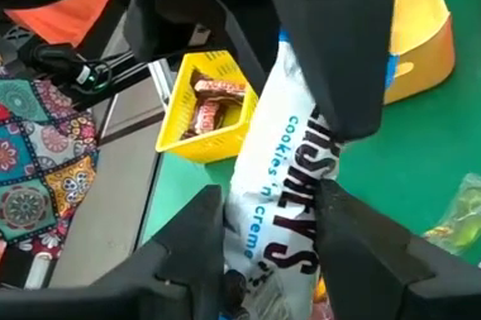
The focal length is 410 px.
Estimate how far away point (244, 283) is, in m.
0.097
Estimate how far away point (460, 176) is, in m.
0.278
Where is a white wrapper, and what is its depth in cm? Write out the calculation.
Pixel: (293, 204)
Endpoints: (231, 179), (314, 194)
Size in the image = √((314 - 231)² + (194 - 179)²) = 84 px
True size ≈ 2.1 cm
Depth = focal length × true size / size in the image = 410 × 2.1 / 84 = 10.2 cm
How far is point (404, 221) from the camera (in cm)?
28.5
